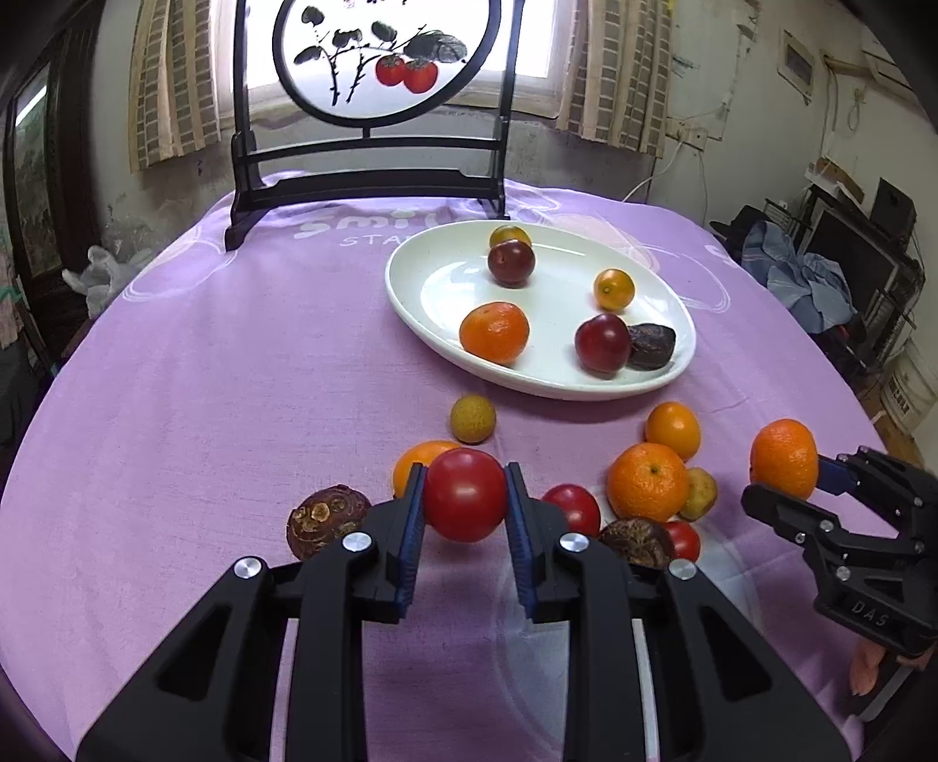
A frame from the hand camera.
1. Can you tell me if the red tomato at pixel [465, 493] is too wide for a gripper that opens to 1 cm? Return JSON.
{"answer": true}
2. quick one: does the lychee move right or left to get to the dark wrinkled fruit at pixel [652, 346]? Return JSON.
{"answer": "right"}
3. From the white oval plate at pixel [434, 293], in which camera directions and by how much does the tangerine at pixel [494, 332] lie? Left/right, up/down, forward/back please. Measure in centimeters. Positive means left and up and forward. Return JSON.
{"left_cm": -4.2, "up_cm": -4.3, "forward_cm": -7.7}
